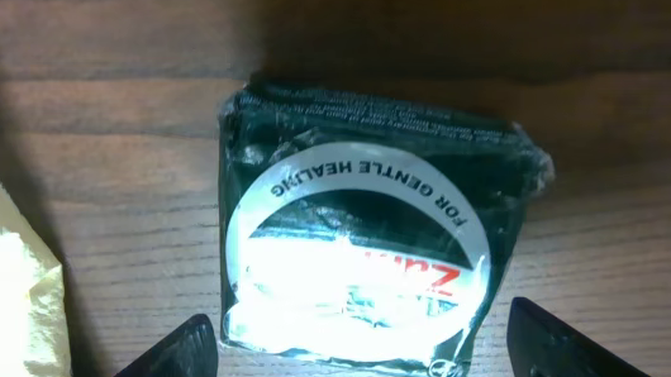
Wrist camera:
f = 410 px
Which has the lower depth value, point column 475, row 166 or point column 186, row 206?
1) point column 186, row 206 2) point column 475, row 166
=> 2) point column 475, row 166
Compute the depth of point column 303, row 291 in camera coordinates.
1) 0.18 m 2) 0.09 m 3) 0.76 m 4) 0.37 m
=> 2) 0.09 m
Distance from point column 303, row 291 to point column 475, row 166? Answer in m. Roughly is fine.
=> 0.04 m
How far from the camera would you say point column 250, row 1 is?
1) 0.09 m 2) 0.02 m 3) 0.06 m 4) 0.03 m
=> 1) 0.09 m
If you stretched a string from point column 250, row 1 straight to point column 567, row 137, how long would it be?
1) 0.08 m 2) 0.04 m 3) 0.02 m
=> 1) 0.08 m
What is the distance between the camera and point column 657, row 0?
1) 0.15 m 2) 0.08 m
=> 2) 0.08 m
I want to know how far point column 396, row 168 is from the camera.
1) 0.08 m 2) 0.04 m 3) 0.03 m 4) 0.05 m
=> 1) 0.08 m
